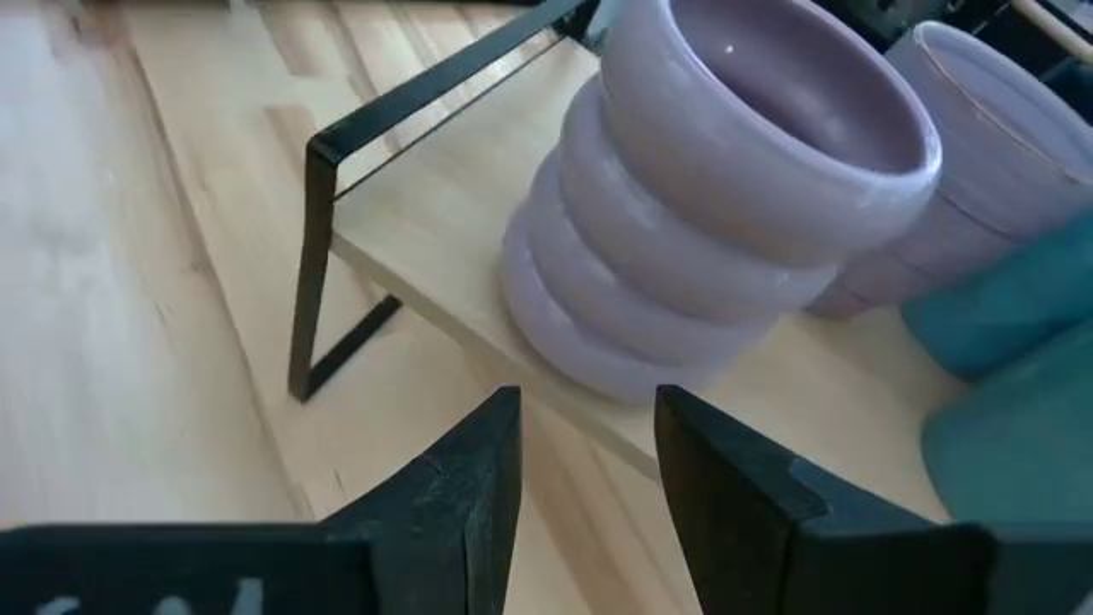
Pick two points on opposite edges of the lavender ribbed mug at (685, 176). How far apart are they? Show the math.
Actual span ≈ 12.8 cm
Endpoints: (511, 310), (863, 41)
Span in pixels = √((863 - 511)² + (310 - 41)²) = 443 px
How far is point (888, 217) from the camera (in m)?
0.119
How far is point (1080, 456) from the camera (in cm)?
18.3
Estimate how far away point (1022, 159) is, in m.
0.174
